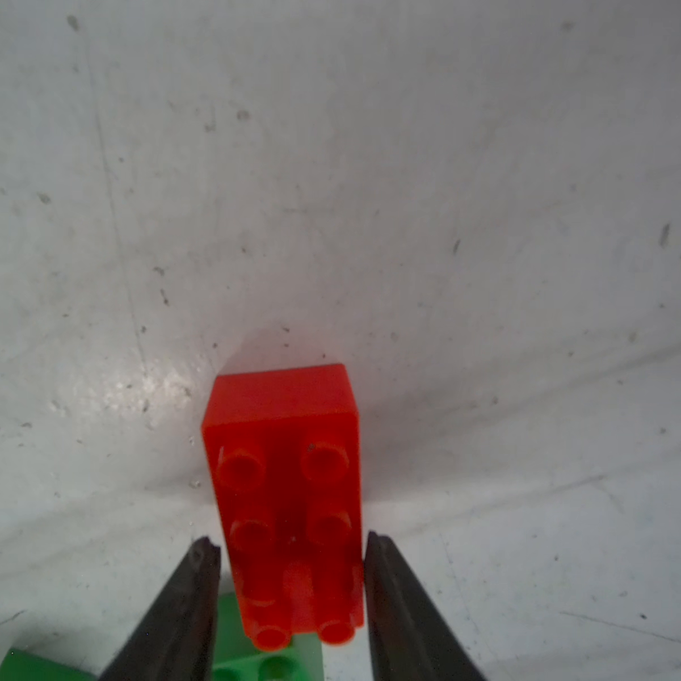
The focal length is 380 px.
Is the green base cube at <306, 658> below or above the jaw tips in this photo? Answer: below
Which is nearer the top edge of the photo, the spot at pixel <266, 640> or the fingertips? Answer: the fingertips
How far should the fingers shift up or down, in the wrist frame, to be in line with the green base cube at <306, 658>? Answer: 3.8 cm down
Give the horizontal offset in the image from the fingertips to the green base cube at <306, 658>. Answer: 0.3 cm right
